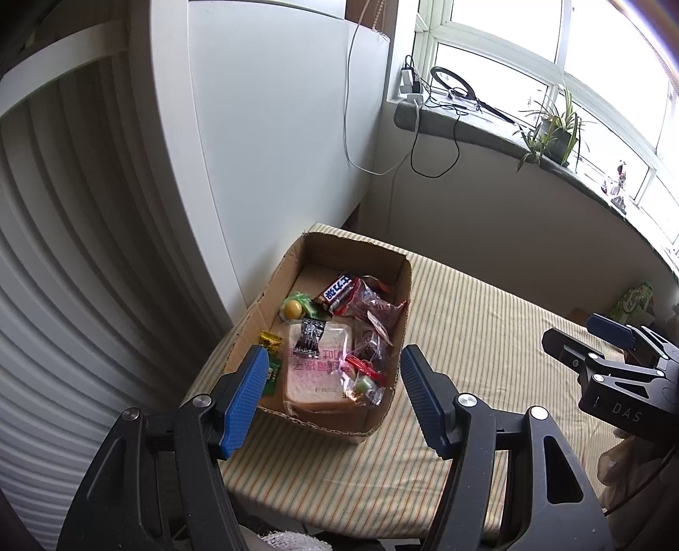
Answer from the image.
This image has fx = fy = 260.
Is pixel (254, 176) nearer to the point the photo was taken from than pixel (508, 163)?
yes

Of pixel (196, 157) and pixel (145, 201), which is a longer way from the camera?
pixel (145, 201)

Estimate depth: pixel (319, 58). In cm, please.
27 cm

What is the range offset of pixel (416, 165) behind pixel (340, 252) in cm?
29 cm

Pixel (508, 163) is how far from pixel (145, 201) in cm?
80 cm

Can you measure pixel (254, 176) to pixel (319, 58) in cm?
21 cm

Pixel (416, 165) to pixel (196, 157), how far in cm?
67 cm

